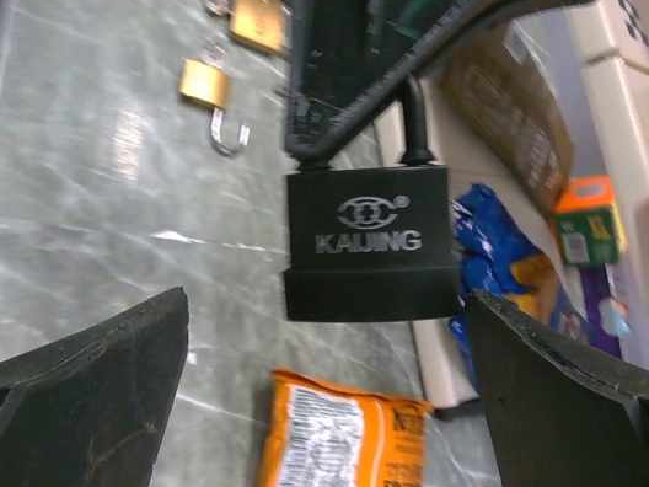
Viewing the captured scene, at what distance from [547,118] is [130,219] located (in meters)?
0.516

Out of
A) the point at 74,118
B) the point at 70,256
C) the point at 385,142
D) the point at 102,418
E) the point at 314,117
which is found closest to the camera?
the point at 102,418

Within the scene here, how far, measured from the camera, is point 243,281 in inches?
14.78

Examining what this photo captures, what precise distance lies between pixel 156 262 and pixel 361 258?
231 mm

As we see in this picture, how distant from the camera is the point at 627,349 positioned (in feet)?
2.060

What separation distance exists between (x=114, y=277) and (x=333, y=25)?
24.4 cm

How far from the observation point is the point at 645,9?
377 mm

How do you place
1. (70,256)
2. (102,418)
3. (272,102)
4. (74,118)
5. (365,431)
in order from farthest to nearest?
1. (272,102)
2. (365,431)
3. (74,118)
4. (70,256)
5. (102,418)

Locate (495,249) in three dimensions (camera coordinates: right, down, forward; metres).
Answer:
(0.143, 0.005, 0.398)

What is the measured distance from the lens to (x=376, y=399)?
39.2 cm

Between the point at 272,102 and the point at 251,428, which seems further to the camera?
the point at 272,102

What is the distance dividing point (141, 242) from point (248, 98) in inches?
6.27

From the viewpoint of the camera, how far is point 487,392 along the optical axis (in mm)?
125

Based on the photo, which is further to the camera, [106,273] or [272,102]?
[272,102]

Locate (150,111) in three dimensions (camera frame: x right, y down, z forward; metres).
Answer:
(-0.130, -0.099, 0.366)

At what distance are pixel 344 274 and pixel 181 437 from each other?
0.233 m

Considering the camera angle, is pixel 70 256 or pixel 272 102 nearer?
pixel 70 256

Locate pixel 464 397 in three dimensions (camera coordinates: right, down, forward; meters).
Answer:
(0.128, 0.142, 0.439)

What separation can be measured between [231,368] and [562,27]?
739mm

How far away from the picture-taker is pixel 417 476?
0.393 metres

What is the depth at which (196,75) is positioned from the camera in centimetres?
38.5

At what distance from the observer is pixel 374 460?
364 millimetres

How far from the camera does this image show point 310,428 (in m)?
0.334
